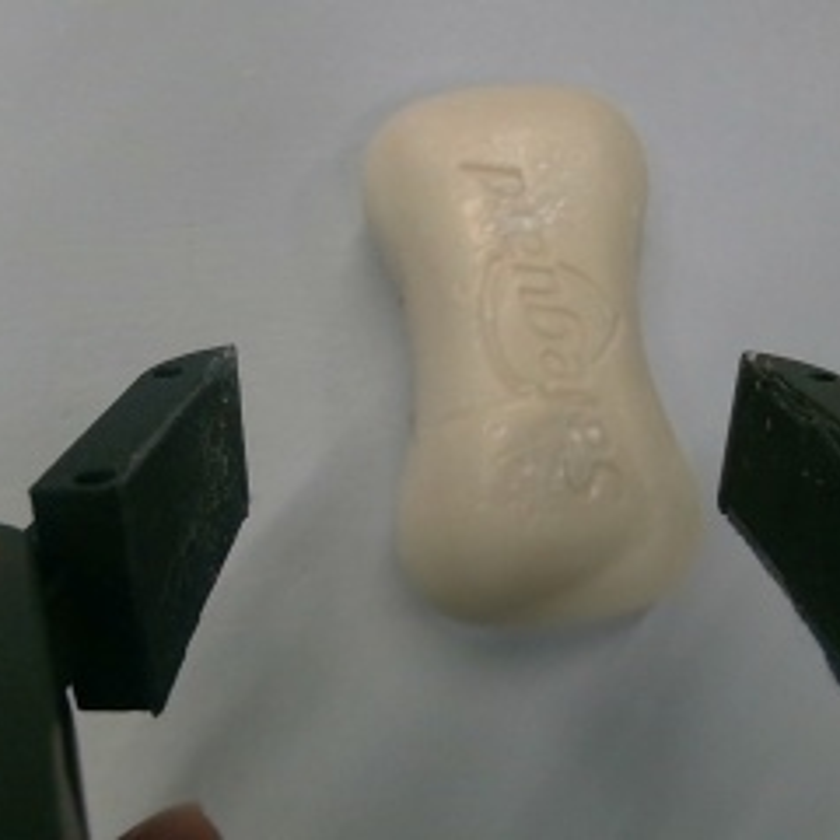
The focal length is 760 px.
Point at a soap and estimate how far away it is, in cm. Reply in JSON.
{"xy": [547, 519], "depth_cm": 11.7}
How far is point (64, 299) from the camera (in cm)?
14.8
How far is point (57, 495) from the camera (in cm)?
7.2
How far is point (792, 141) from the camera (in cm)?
16.4
